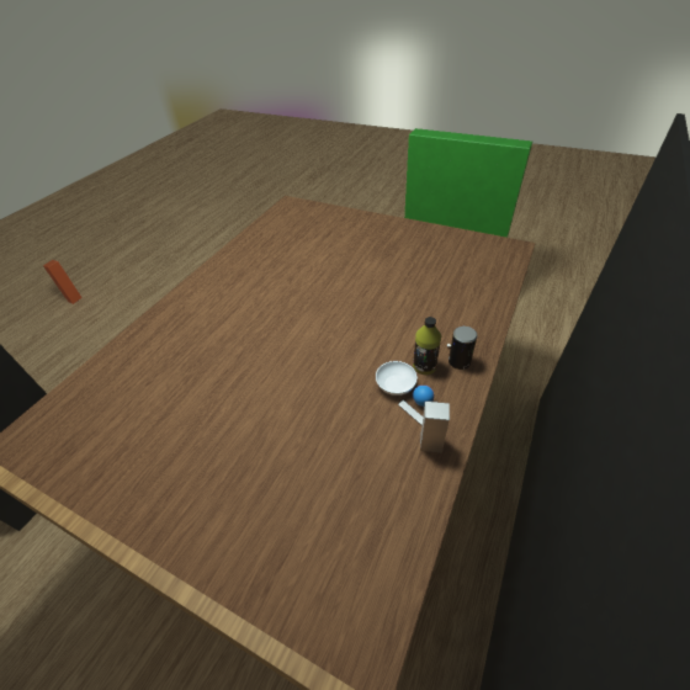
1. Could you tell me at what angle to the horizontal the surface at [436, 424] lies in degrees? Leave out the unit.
88
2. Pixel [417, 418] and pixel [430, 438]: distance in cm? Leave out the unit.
11
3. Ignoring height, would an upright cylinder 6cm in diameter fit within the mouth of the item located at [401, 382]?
yes
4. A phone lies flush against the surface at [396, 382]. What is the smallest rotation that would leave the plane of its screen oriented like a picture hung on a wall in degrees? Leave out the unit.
89
